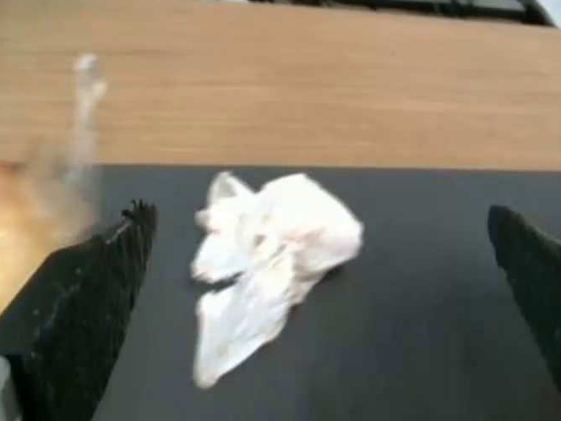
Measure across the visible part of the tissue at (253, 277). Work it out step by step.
True size ≈ 7.6 cm
Endpoints: (196, 221), (289, 312)
Size in pixels = √((289 - 196)² + (312 - 221)²) = 130 px
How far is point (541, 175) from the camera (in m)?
0.330
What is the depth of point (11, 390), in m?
0.069
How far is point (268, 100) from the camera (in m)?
0.351
